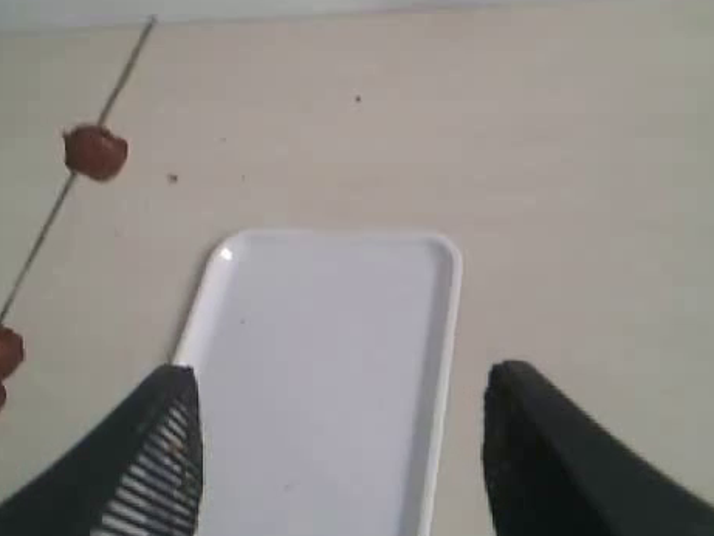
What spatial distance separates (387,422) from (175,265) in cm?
22.2

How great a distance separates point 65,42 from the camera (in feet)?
2.680

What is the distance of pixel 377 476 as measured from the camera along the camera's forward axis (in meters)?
0.472

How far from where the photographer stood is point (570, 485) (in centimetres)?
8.6

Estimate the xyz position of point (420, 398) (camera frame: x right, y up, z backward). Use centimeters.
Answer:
(4.0, -8.2, -48.9)

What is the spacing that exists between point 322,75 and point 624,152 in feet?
0.894

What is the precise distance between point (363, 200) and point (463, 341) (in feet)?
0.476

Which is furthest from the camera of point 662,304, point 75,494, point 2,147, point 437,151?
point 2,147

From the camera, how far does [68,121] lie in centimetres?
73.8

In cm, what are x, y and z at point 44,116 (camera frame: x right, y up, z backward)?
(-31.4, 15.1, -75.2)

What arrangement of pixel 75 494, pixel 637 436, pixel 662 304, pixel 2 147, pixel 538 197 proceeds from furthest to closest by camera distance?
pixel 2 147 → pixel 538 197 → pixel 662 304 → pixel 637 436 → pixel 75 494

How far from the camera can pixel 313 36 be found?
0.711m

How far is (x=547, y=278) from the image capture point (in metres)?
0.510

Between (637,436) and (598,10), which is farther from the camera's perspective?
(598,10)

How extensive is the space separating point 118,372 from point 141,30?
0.404 meters

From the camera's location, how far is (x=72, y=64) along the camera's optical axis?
0.789 metres

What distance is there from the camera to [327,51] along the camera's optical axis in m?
0.693

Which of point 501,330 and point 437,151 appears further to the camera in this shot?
point 437,151

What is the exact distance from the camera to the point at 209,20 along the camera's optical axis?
0.765 meters

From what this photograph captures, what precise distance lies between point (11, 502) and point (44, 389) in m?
0.534

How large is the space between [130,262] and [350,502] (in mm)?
273

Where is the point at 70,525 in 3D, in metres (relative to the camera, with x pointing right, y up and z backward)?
(-0.028, -0.025, -0.075)

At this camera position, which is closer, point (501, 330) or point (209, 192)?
point (501, 330)
